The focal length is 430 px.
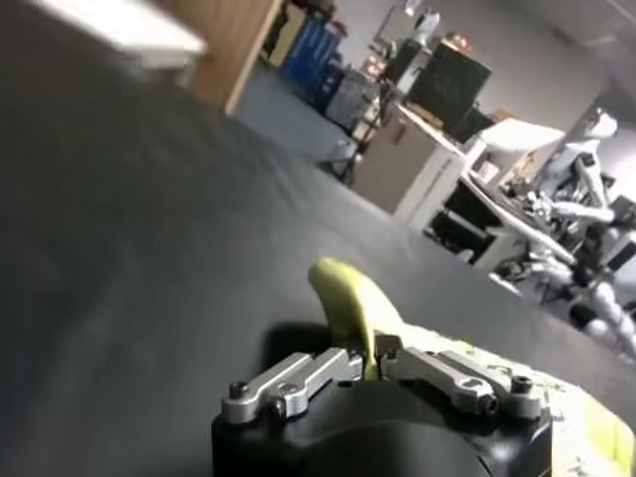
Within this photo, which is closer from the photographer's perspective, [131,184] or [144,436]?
[144,436]

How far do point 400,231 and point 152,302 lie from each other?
0.380 metres

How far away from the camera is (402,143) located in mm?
1660

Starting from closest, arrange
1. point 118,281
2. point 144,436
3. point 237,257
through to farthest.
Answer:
point 144,436 < point 118,281 < point 237,257

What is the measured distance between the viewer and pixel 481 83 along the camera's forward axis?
2100 mm

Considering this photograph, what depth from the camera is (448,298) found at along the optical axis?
17.63 inches

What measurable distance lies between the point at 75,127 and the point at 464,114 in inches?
82.21

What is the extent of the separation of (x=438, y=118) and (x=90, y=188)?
84.32 inches

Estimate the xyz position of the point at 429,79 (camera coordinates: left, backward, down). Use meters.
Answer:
(-0.597, -2.230, -0.846)

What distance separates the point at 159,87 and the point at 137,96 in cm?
7.6

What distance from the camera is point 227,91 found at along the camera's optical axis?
3.755ft

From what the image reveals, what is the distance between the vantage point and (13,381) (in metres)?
0.172

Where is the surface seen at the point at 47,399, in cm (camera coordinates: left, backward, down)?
(10.4, -17.1, 6.2)

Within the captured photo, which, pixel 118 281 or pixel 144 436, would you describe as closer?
pixel 144 436

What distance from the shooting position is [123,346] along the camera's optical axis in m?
0.209

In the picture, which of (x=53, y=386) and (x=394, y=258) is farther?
(x=394, y=258)

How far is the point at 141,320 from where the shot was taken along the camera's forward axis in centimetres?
22.9

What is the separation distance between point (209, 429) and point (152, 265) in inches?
4.61

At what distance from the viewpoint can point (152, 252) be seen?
0.283m

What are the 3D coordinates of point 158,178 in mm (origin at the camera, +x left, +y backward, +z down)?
(135, -374, -51)

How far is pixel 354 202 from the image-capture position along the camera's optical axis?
0.568 meters

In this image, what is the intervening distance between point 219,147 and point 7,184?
10.25 inches

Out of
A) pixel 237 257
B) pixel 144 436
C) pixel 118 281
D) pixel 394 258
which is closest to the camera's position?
pixel 144 436
